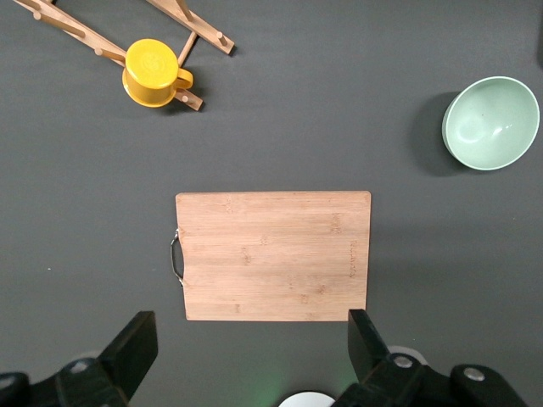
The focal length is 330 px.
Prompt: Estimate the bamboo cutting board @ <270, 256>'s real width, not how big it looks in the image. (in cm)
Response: roughly 32 cm

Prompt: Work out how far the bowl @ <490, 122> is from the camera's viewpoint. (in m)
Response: Depth: 0.52 m.

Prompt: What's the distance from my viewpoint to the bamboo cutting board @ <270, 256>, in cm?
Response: Its depth is about 58 cm.

